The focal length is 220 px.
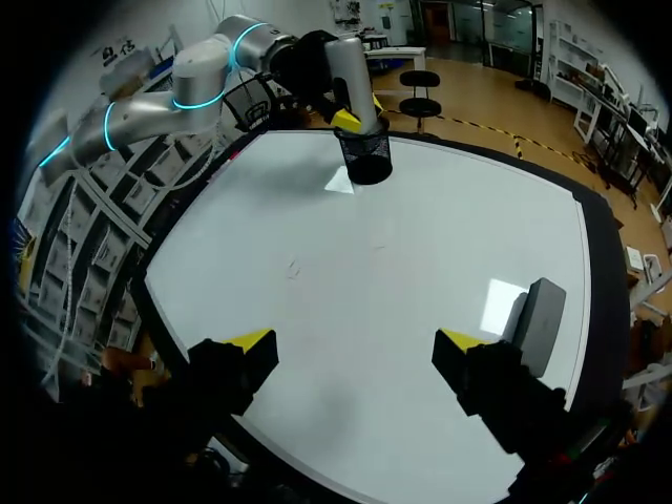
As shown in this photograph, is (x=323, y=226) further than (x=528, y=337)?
Yes

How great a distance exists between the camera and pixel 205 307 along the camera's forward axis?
30.7 centimetres

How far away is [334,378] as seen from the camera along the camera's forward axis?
0.223m

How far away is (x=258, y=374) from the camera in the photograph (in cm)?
7.4

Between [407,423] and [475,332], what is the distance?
128 mm

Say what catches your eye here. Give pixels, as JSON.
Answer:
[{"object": "grey block eraser", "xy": [538, 321]}]

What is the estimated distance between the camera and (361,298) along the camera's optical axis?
0.267 m

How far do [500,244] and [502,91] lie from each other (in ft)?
12.622

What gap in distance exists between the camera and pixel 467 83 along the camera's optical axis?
239.1 cm

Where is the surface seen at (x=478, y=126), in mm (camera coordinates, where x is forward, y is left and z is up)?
(1668, -1264, 1247)

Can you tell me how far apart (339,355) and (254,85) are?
7.235 ft

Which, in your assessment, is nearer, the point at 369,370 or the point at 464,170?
the point at 369,370

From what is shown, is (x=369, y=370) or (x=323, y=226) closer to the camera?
(x=369, y=370)

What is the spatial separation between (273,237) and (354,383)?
254 mm

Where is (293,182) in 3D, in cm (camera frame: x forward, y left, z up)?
(41.7, 11.5, 14.0)

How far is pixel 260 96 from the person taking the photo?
1526 mm

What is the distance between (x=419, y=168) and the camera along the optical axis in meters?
0.366

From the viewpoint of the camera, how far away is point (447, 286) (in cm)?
25.1
